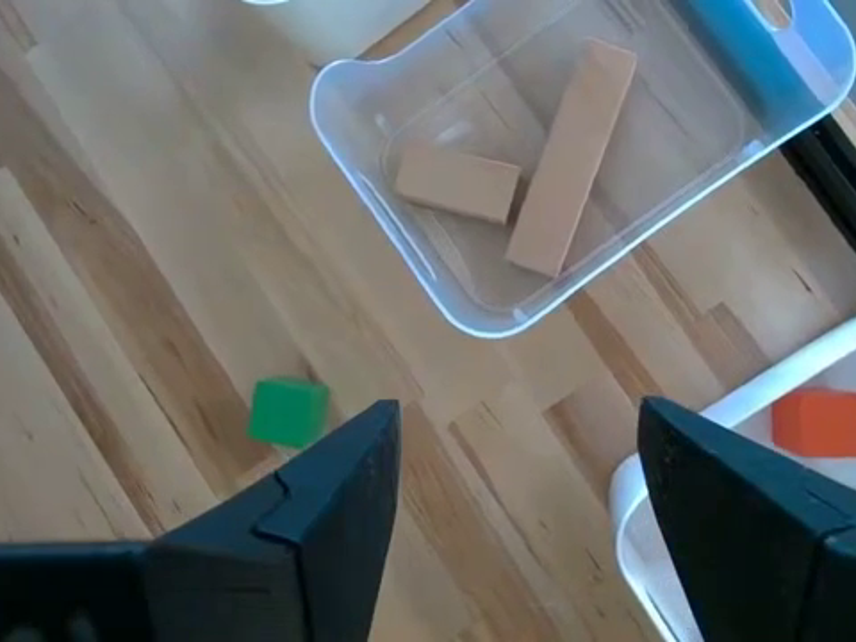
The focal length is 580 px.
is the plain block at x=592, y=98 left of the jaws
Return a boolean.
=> False
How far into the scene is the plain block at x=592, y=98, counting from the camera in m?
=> Around 0.295 m.
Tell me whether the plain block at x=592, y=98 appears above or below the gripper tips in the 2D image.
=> Above.
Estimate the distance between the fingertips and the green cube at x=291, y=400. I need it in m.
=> Around 0.211 m.
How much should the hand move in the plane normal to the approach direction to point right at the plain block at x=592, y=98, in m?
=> 0.052 m right; 0.059 m up.
